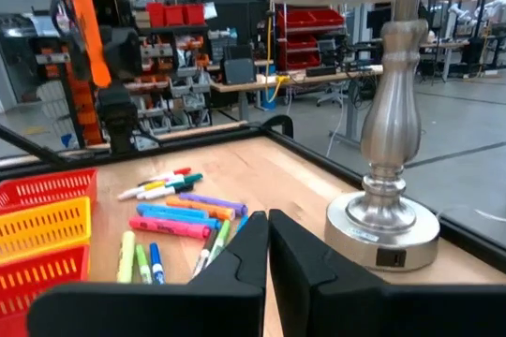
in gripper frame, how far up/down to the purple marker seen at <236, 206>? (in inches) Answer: Down by 6.1 inches
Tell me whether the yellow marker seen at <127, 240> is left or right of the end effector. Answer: Left
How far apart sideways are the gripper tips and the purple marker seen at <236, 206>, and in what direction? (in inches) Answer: Left by 0.4 inches
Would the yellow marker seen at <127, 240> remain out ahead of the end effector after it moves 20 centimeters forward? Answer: Yes
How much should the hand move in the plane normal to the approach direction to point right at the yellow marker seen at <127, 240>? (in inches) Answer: Left by 5.9 inches, down by 6.5 inches
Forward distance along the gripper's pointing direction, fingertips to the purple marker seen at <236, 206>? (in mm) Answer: 312 millimeters
